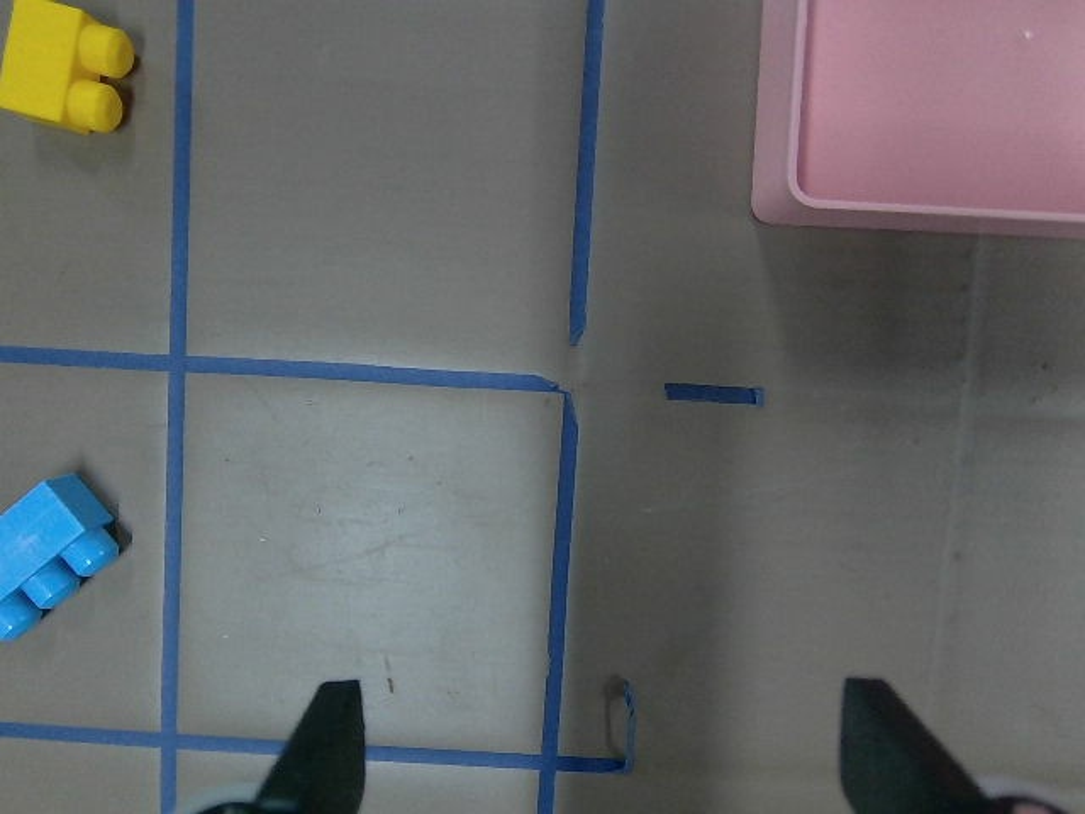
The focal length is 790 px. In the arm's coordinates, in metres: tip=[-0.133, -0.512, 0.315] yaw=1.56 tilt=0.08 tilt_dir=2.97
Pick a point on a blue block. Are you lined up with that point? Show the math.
Blue block: at (58, 543)
Going straight down, the gripper lands at: (565, 485)
Error right in the image ~ -0.294 m
Error up in the image ~ -0.024 m
Image right, in the arm's axes = (cos(yaw), sin(yaw)) = (cos(1.56), sin(1.56)) = (0.011, 1.000)
Image up, in the arm's axes = (-sin(yaw), cos(yaw)) = (-1.000, 0.011)
Move = error right * image right + error up * image up = -0.294 * (0.011, 1.000) + (-0.024) * (-1.000, 0.011) = (0.021, -0.294) m
Target = tip + move = (-0.133, -0.512) + (0.021, -0.294) = (-0.112, -0.806) m
Distance to move = sqrt(0.021**2 + (-0.294)**2) = 0.295 m
Lined up (within 0.02 m)? 0.295 >= 0.02, so no
